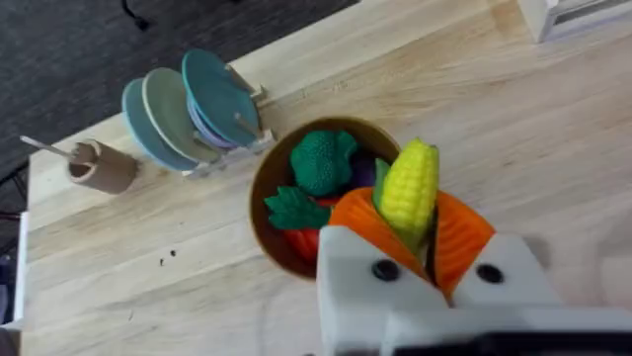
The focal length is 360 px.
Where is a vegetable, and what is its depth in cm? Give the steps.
Pixel: (326, 148)
Edge pixels: (323, 131), (323, 195)
Size in pixels = 195 - 131 = 64 px
Actual size ~ 5.3 cm
Depth = focal length * actual size / size in pixels = 360 * 5.3 / 64 = 29.8 cm
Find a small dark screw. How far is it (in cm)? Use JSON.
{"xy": [385, 270], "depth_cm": 11.3}
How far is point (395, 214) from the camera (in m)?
0.15
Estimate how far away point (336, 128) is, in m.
0.32
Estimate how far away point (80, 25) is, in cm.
216.3
